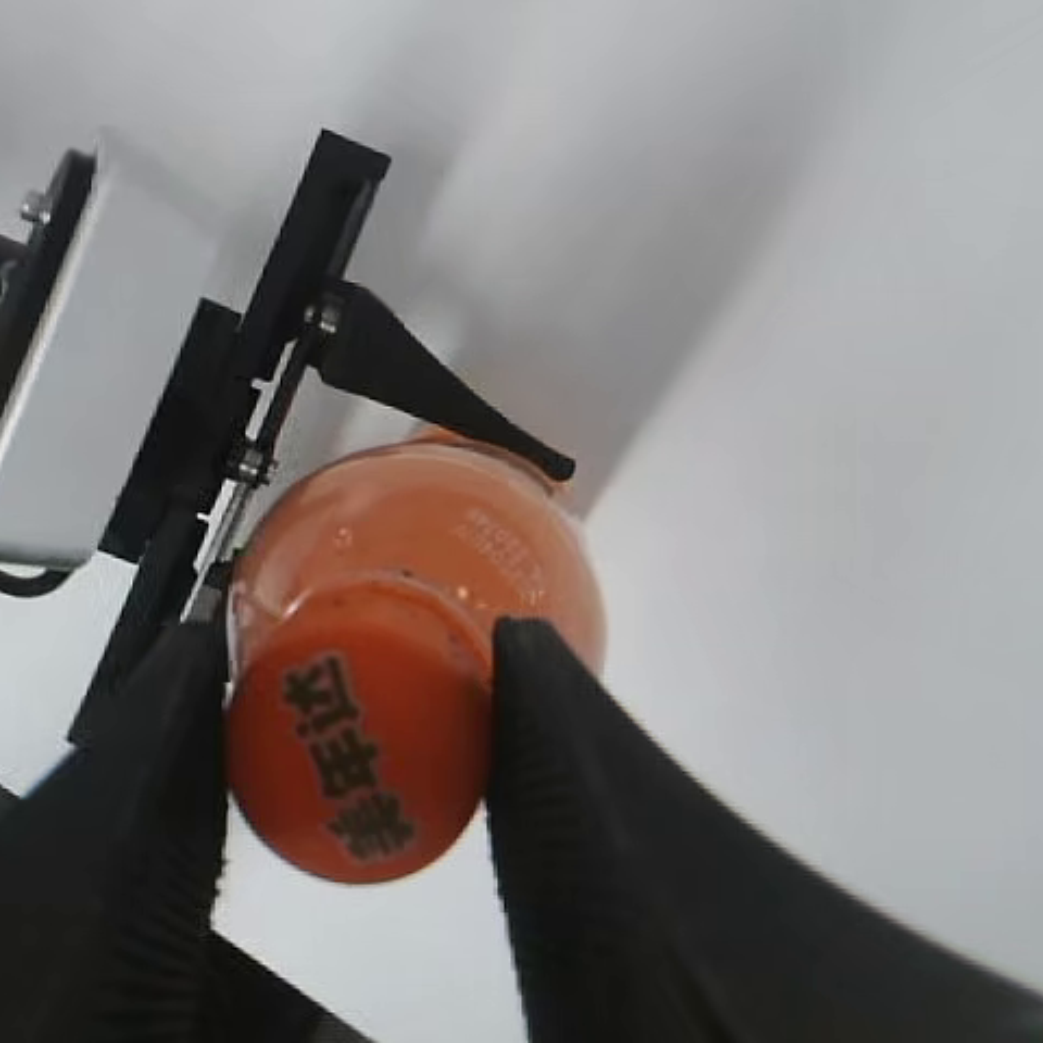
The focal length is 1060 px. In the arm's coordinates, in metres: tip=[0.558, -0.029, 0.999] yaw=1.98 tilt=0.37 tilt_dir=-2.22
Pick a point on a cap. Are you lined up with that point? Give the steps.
Cap: at (359, 750)
Where the gripper would land: (364, 704)
Error right in the picture: about 0.001 m
Error up in the picture: about -0.003 m
Picture right, in the arm's axes = (cos(yaw), sin(yaw)) = (cos(1.98), sin(1.98)) = (-0.398, 0.917)
Picture up, in the arm's axes = (-sin(yaw), cos(yaw)) = (-0.917, -0.398)
Move = error right * picture right + error up * picture up = 0.001 * (-0.398, 0.917) + (-0.003) * (-0.917, -0.398) = (0.002, 0.002) m
Goal = tip + move = (0.558, -0.029) + (0.002, 0.002) = (0.560, -0.027) m
Distance to move = sqrt(0.002^2 + 0.002^2) = 0.003 m
Lined up (within 0.02 m)? 0.003 < 0.02, so yes
